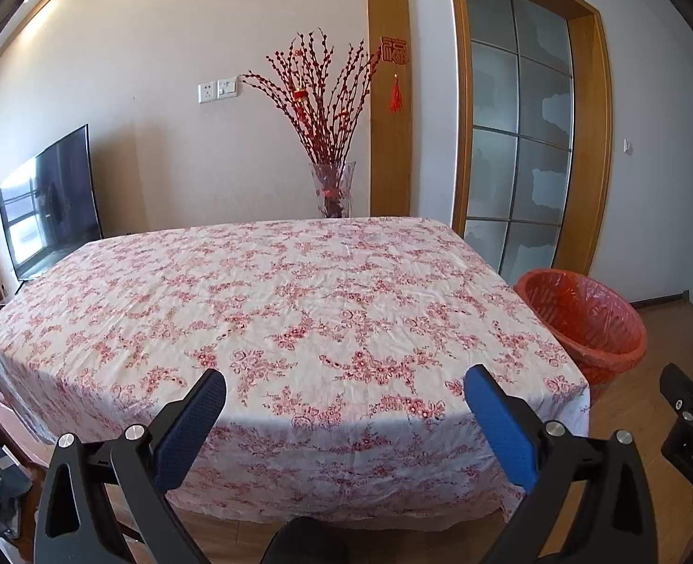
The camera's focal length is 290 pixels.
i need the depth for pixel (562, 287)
The camera is 48.0 centimeters from pixel (562, 287).
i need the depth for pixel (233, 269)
The camera is 47.4 centimeters from pixel (233, 269).
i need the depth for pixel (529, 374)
The camera is 24.7 centimeters from pixel (529, 374).
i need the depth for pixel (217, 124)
The camera is 94.6 centimeters from pixel (217, 124).
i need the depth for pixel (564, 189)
The camera is 138.4 centimeters from pixel (564, 189).
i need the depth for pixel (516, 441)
The camera is 6.5 centimeters from pixel (516, 441).
